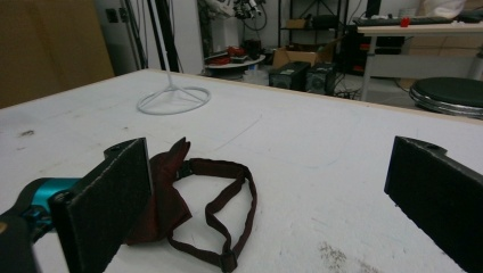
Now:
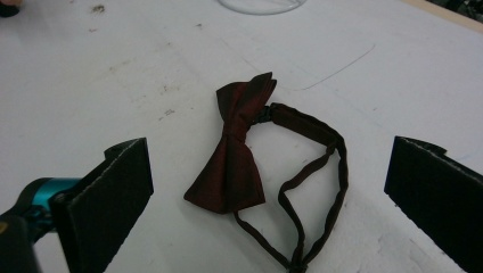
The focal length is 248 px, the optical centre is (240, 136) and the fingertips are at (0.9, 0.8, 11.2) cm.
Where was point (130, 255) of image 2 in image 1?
out of view
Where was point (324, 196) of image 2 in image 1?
[242, 208]
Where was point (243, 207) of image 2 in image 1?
[174, 225]
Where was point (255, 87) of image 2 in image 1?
[174, 149]
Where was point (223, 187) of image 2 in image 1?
[156, 220]
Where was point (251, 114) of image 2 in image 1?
[173, 167]
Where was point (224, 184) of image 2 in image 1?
[156, 218]
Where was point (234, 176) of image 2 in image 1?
[163, 207]
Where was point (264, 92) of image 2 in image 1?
[181, 151]
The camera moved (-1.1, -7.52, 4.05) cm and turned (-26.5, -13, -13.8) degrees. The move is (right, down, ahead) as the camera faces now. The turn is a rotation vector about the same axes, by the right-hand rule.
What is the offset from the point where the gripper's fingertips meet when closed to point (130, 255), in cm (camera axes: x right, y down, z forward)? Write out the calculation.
Same point in image 1: out of view, so can't triangulate
Depth by eye: about 15.8 cm
Right of the camera = (x - centre x) * depth / focal length = (130 - 240) * 15.8 / 248 = -7.0 cm
Down from the camera = (y - centre y) * depth / focal length = (255 - 136) * 15.8 / 248 = 7.6 cm
Offset = (right, down, depth) - fingertips = (-7.0, 7.6, 15.8) - (0.9, 0.8, 11.2) = (-7.9, 6.8, 4.6) cm
Between the fingers? no
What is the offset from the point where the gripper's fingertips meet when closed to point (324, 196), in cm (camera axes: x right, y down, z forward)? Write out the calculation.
Same point in image 1: (242, 208)
Lens distortion: small
Corrected for the turn = (242, 208) rotated by (26.5, 13, 13.8) degrees = (296, 97)
Parallax in y = 97 - 196 = -99 px
Pixels from centre = 97 - 136 = -39 px
Depth = (focal length * move down - pixels from centre * move ahead) / parallax = (248 * (-7.52) - (-39) * 4.05) / (-99) = (-1864.96 - (-157.95)) / (-99) = -1707.01 / (-99) = 17.2 cm
Right of the camera = (x - centre x) * depth / focal length = (324 - 240) * 17.2 / 248 = 5.8 cm
Down from the camera = (y - centre y) * depth / focal length = (196 - 136) * 17.2 / 248 = 4.2 cm
Offset = (right, down, depth) - fingertips = (5.8, 4.2, 17.2) - (0.9, 0.8, 11.2) = (4.9, 3.4, 6.0) cm
Between the fingers? no
